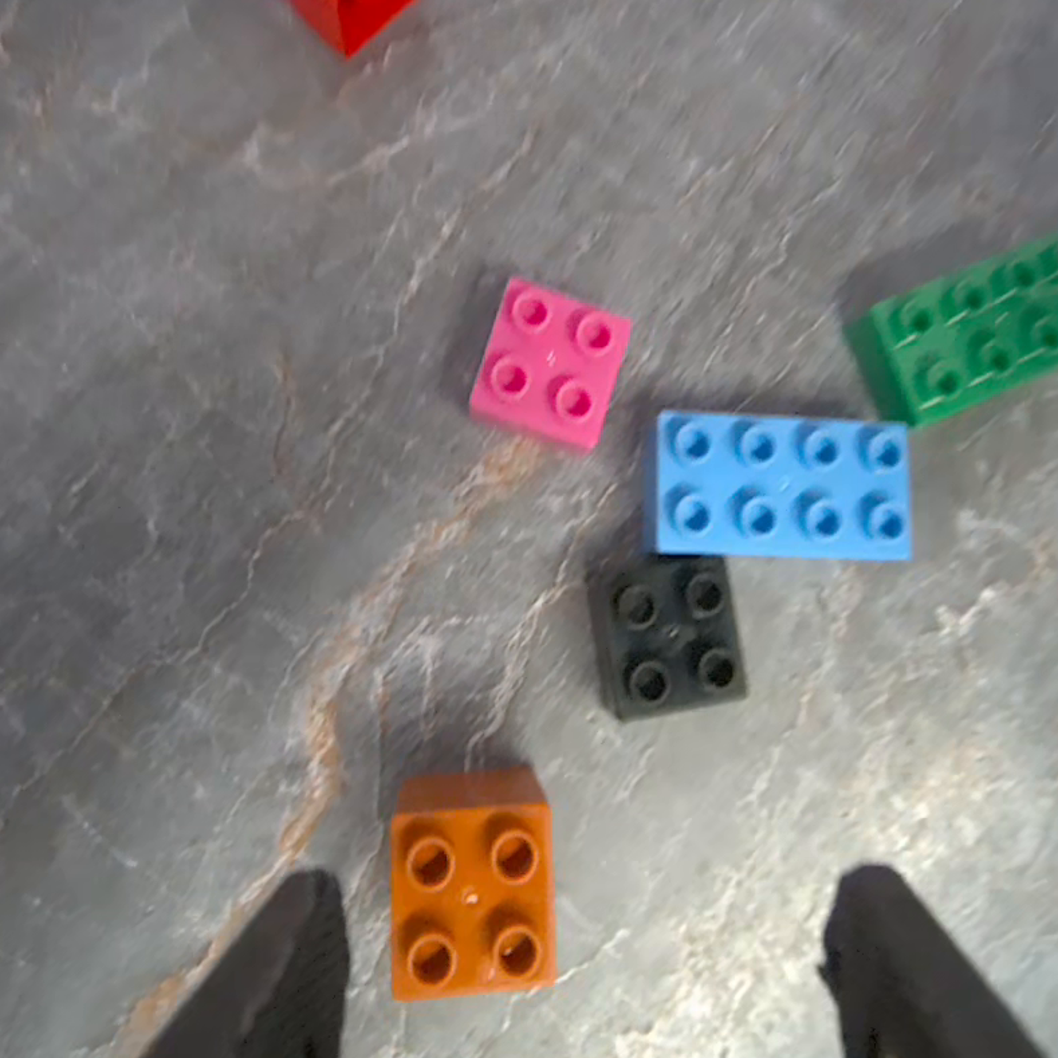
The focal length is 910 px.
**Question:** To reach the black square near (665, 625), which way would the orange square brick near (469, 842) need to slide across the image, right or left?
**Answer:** Right.

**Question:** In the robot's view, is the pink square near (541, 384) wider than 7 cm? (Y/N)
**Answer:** N.

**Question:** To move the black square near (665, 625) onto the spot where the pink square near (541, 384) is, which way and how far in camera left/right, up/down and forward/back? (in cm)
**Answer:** 2.9 cm to the left, 5.3 cm up and 0.5 cm forward.

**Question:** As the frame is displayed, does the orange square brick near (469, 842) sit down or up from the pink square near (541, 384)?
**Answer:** Down.

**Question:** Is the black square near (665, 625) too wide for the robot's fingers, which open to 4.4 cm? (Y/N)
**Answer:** N.

